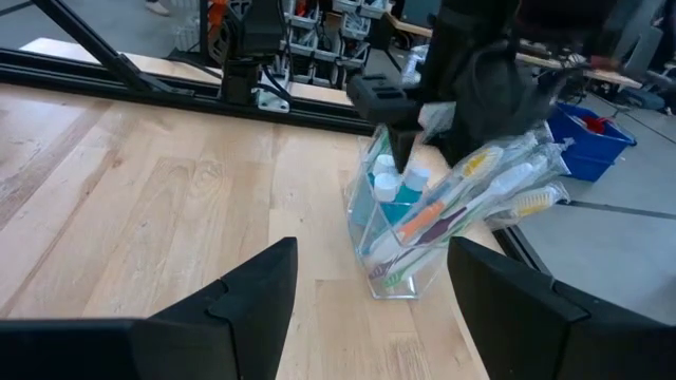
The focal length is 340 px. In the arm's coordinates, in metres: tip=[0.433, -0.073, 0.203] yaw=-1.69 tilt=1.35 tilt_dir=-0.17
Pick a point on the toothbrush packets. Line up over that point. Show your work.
Toothbrush packets: pixel (496, 181)
Where the gripper would land: below the image
Offset right in the image ≈ 0.113 m
Offset up in the image ≈ 0.129 m
Image right, in the arm's axes = (cos(yaw), sin(yaw)) = (cos(-1.69), sin(-1.69)) = (-0.119, -0.993)
Image up, in the arm's axes = (-sin(yaw), cos(yaw)) = (0.993, -0.119)
Move = offset right · image right + offset up · image up = 0.113 · (-0.119, -0.993) + 0.129 · (0.993, -0.119) = (0.115, -0.128) m
Goal = tip + move = (0.433, -0.073) + (0.115, -0.128) = (0.548, -0.201) m
Length of the move = √(0.115² + (-0.128)²) = 0.172 m
Already lined up (within 0.02 m)? 0.172 ≥ 0.02, so no
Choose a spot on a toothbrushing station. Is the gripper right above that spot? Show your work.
Toothbrushing station: pixel (391, 277)
Where the gripper would land: below the image
Offset right in the image ≈ 0.077 m
Offset up in the image ≈ 0.150 m
Image right, in the arm's axes = (cos(yaw), sin(yaw)) = (cos(-1.69), sin(-1.69)) = (-0.119, -0.993)
Image up, in the arm's axes = (-sin(yaw), cos(yaw)) = (0.993, -0.119)
Move = offset right · image right + offset up · image up = 0.077 · (-0.119, -0.993) + 0.150 · (0.993, -0.119) = (0.140, -0.094) m
Goal = tip + move = (0.433, -0.073) + (0.140, -0.094) = (0.573, -0.167) m
Length of the move = √(0.140² + (-0.094)²) = 0.169 m
Lined up (within 0.02 m)? 0.169 ≥ 0.02, so no
